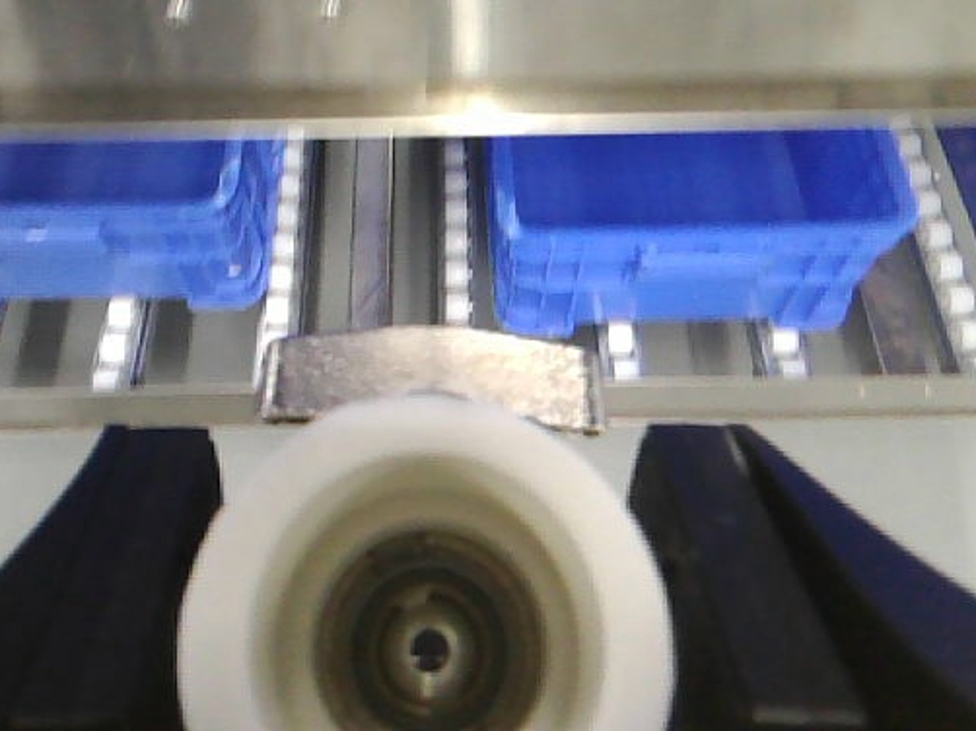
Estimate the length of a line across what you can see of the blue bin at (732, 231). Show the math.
True size ~ 32.8 cm
Opposite edges: (493, 237), (910, 228)
Apparent size = sqrt((910 - 493)**2 + (237 - 228)**2) = 417 px
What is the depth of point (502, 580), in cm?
9.4
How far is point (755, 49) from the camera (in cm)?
39.5
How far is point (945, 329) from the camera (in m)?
0.887
